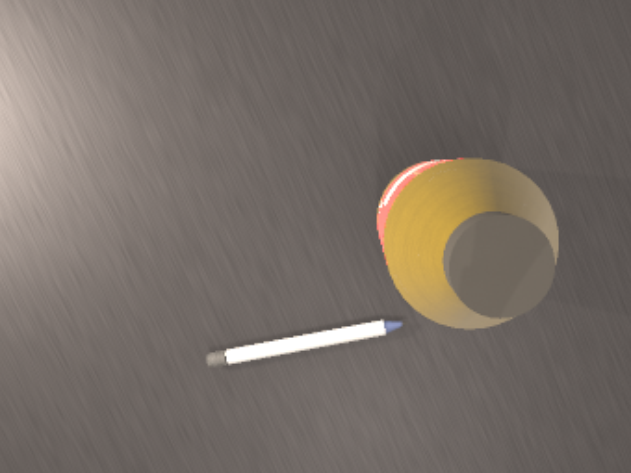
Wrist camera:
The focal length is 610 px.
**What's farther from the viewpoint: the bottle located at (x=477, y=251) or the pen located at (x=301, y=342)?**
The pen, it's more distant.

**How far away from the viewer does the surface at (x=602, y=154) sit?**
31.9 centimetres or so.

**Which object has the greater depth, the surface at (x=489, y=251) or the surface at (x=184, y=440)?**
The surface at (x=184, y=440), it's more distant.

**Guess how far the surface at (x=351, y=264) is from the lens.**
The camera is 33.5 centimetres from the surface at (x=351, y=264).

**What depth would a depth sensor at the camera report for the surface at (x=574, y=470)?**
About 34.0 centimetres from the camera.

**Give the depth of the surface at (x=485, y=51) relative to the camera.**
31.8 centimetres.

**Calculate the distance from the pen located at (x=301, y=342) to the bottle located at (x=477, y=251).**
I'd say 17.8 centimetres.

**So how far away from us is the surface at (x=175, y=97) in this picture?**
Its depth is about 33.2 centimetres.

